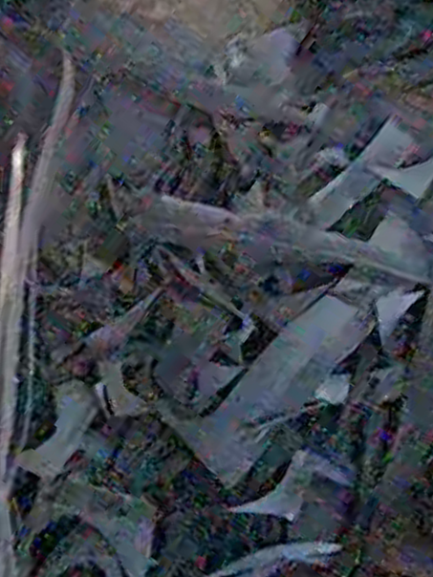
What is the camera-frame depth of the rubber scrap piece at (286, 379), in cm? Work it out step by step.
Edges: (202, 462), (363, 309)
Actual span parallel to the image plane ≈ 18.5 cm
Span in the image = sqrt((363 - 202)^2 + (462 - 309)^2) = 222 px
Focal length ≈ 760 px
Distance from the camera = focal length * actual span / span in the image = 760 * 18.5 / 222 = 63.3 cm
